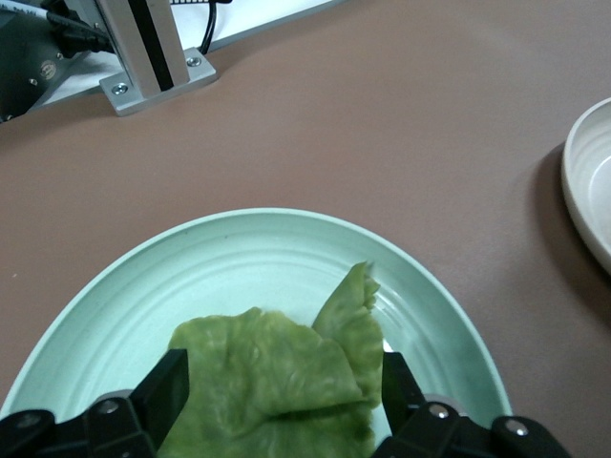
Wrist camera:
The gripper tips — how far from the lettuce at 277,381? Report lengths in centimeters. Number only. 1.1
